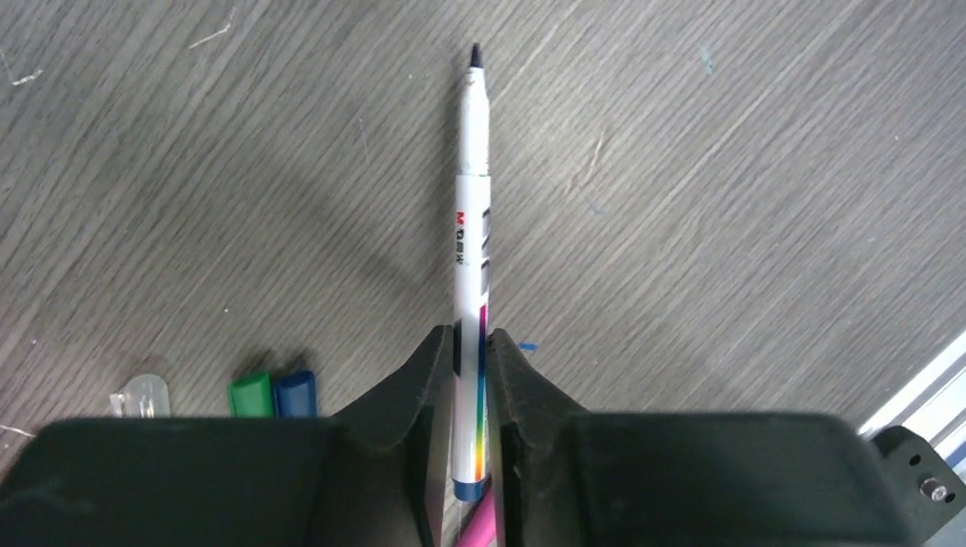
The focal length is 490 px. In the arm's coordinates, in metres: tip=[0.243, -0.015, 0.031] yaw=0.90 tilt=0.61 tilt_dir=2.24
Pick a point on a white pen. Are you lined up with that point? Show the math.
White pen: at (471, 295)
Going straight down, the gripper lands at: (467, 339)
Error right in the image ~ -0.001 m
Error up in the image ~ 0.017 m
Image right, in the arm's axes = (cos(yaw), sin(yaw)) = (cos(0.90), sin(0.90)) = (0.622, 0.783)
Image up, in the arm's axes = (-sin(yaw), cos(yaw)) = (-0.783, 0.622)
Move = error right * image right + error up * image up = -0.001 * (0.622, 0.783) + 0.017 * (-0.783, 0.622) = (-0.014, 0.010) m
Goal = tip + move = (0.243, -0.015) + (-0.014, 0.010) = (0.229, -0.005) m
Length of the move = sqrt((-0.014)**2 + 0.010**2) = 0.017 m
Lined up (within 0.02 m)? 0.017 < 0.02, so yes
